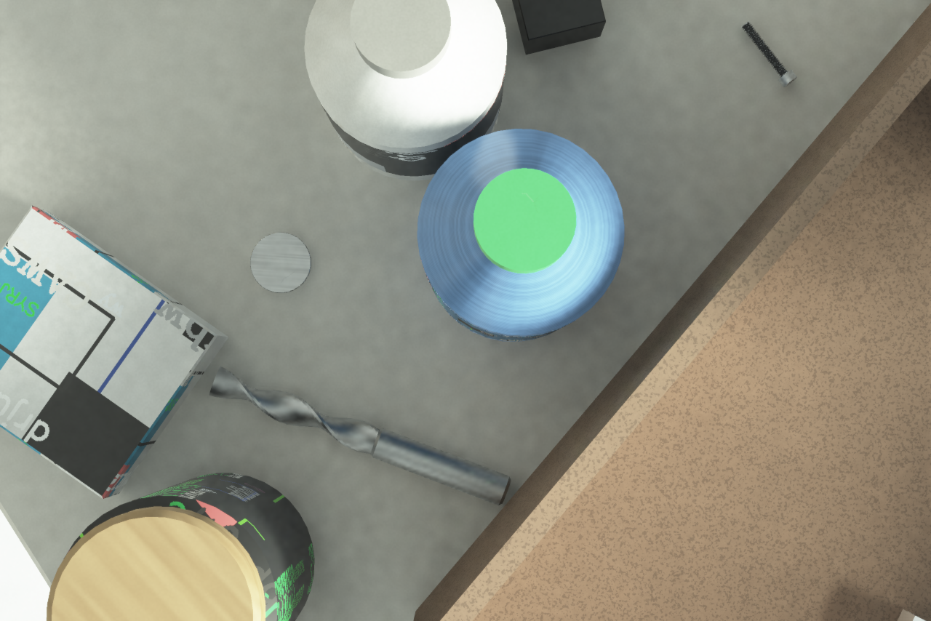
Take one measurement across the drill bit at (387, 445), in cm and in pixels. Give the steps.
Real size: about 11.4 cm
Edges: (214, 380), (506, 491)
Apparent size = sqrt((506 - 214)^2 + (491 - 380)^2) = 312 px
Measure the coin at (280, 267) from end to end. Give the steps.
Real size: about 2.2 cm
Edges: (280, 232), (280, 292)
Apparent size = 292 - 232 = 60 px
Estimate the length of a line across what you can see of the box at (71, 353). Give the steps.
Real size: about 7.2 cm
Edges: (14, 436), (131, 269)
Apparent size = sqrt((131 - 14)^2 + (436 - 269)^2) = 204 px
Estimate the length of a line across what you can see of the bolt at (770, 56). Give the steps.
Real size: about 2.8 cm
Edges: (745, 22), (790, 82)
Apparent size = sqrt((790 - 745)^2 + (82 - 22)^2) = 75 px
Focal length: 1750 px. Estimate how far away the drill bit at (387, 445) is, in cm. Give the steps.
Depth = focal length * real size / apparent size = 1750 * 11.4 / 312 = 63.9 cm
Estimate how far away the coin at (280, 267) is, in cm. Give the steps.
Depth = focal length * real size / apparent size = 1750 * 2.2 / 60 = 64.2 cm
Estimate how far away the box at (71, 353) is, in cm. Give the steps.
Depth = focal length * real size / apparent size = 1750 * 7.2 / 204 = 61.8 cm
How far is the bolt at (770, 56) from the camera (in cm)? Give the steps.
Depth = focal length * real size / apparent size = 1750 * 2.8 / 75 = 65.3 cm
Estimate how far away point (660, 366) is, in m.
0.529
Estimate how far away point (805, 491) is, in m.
0.644
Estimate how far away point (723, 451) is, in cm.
64.5
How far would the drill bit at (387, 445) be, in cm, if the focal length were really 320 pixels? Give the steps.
Depth = focal length * real size / apparent size = 320 * 11.4 / 312 = 11.7 cm
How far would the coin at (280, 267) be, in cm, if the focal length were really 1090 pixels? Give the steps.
Depth = focal length * real size / apparent size = 1090 * 2.2 / 60 = 40.0 cm
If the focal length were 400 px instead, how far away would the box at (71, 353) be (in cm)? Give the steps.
Depth = focal length * real size / apparent size = 400 * 7.2 / 204 = 14.1 cm
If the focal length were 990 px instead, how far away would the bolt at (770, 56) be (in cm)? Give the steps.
Depth = focal length * real size / apparent size = 990 * 2.8 / 75 = 37.0 cm
